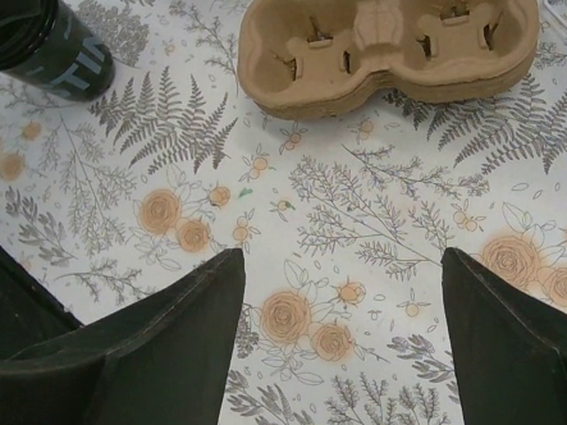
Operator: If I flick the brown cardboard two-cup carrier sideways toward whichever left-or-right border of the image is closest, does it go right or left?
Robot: right
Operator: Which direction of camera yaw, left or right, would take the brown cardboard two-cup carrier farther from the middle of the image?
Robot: left
